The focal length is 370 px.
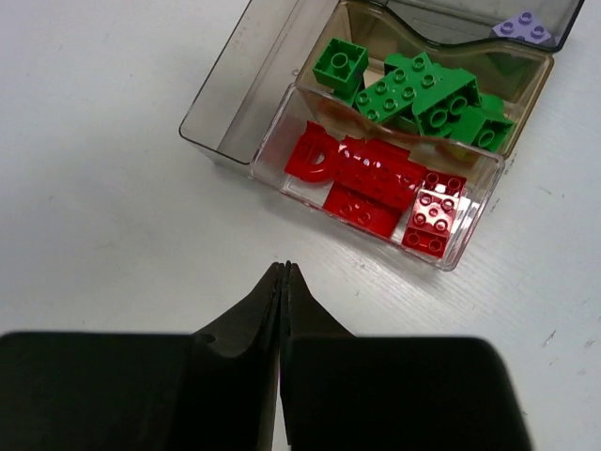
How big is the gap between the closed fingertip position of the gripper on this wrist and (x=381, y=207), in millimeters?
155

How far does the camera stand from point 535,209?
11.11 inches

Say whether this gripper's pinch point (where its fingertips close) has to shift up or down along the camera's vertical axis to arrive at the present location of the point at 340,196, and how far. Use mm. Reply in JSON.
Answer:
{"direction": "up", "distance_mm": 44}

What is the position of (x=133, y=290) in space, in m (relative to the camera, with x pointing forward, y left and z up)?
(0.350, 0.160, -0.057)

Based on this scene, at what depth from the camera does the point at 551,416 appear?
253 millimetres

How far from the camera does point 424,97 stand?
0.262m

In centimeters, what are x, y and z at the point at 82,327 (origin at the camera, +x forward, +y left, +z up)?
(35.5, 21.3, -9.4)

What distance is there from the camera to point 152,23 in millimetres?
413

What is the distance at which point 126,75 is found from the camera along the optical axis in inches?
16.03

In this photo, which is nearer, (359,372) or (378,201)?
(359,372)

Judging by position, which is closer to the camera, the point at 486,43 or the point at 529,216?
the point at 486,43

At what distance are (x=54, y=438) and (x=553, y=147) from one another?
350mm

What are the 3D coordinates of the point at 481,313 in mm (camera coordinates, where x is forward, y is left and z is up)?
(276, -137, -62)

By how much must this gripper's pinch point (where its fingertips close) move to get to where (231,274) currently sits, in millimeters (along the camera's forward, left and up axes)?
(180, 56, -23)

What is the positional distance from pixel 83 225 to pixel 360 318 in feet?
0.974

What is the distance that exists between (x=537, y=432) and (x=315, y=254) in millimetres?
204

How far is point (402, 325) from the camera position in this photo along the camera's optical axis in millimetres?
288

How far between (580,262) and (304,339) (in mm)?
312

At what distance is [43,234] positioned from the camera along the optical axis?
1.278 ft

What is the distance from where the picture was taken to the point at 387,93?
28.9 centimetres

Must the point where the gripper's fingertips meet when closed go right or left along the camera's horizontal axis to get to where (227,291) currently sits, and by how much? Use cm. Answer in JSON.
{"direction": "left", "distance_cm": 5.9}

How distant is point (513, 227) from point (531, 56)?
0.398 ft

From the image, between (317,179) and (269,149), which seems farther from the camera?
(317,179)

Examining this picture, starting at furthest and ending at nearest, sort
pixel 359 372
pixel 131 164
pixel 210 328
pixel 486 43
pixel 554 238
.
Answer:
pixel 131 164 > pixel 554 238 > pixel 486 43 > pixel 210 328 > pixel 359 372

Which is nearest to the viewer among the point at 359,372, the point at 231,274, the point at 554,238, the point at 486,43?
the point at 359,372

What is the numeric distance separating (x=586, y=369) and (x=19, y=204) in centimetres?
55.1

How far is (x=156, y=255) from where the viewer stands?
0.352 m
